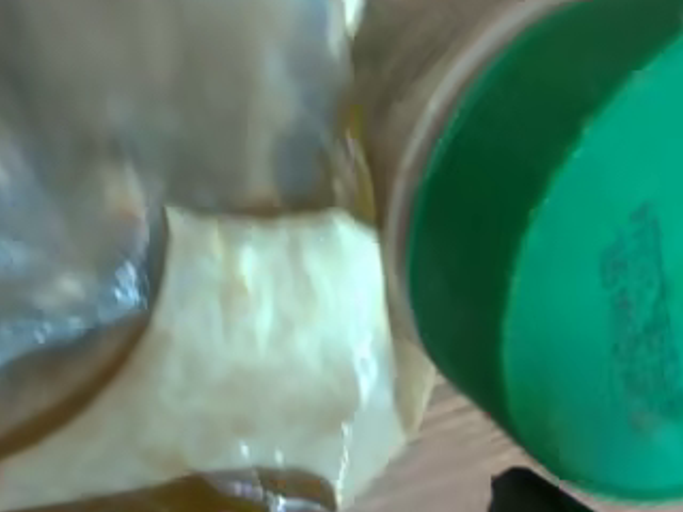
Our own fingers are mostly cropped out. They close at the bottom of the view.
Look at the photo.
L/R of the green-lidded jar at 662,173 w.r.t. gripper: right
